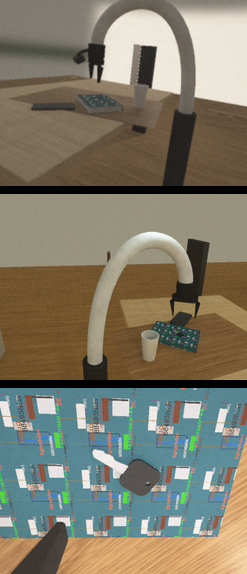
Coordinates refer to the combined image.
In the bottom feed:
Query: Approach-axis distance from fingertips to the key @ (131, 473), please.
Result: 7.8 cm
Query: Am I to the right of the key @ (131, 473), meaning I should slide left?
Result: yes
